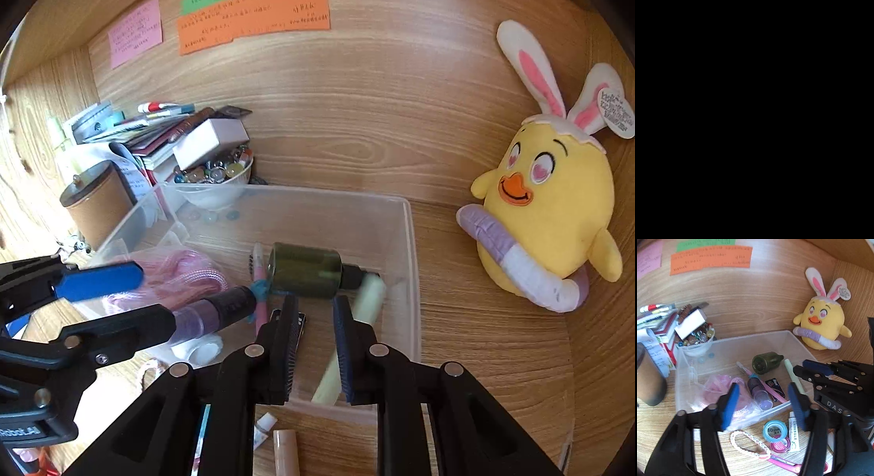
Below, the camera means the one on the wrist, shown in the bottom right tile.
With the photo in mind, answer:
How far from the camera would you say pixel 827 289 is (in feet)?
0.990

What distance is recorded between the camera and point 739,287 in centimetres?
25.7

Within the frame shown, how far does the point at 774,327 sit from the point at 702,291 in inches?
10.64

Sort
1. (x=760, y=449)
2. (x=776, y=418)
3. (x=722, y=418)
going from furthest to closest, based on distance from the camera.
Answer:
1. (x=776, y=418)
2. (x=760, y=449)
3. (x=722, y=418)

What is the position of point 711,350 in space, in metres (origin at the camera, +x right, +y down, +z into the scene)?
(-0.093, -0.014, 0.225)

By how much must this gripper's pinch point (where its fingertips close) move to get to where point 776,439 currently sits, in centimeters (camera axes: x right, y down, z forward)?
(2.0, 9.3, 0.8)

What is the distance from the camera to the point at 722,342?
0.215 m

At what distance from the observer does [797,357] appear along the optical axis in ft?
0.839

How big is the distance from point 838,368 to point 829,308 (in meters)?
0.212

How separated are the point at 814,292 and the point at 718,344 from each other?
14.70 inches

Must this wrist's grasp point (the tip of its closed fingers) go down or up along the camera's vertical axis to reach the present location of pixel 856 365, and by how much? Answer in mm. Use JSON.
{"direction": "up", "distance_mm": 22}

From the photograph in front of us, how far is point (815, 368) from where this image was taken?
16.3cm

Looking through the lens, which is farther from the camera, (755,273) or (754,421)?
(755,273)

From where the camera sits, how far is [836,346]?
0.262m

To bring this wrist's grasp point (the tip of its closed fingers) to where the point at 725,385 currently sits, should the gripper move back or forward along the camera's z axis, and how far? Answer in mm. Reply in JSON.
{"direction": "forward", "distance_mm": 38}

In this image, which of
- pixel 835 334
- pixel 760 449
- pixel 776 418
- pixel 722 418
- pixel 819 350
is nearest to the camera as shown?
pixel 722 418

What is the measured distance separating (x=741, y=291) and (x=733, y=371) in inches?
8.38

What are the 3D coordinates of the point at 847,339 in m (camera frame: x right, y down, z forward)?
(0.321, -0.063, 0.293)

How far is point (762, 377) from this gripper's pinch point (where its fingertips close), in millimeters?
122

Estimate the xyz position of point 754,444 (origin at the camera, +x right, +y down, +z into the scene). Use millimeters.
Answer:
(-4, 149, 151)

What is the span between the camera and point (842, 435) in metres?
0.042

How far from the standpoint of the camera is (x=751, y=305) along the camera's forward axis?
30.7 cm

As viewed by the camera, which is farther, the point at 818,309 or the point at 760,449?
the point at 818,309

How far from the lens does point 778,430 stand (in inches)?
6.12

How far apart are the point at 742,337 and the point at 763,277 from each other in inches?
7.34

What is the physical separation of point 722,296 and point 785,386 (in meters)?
0.277

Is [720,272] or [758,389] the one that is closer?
[758,389]
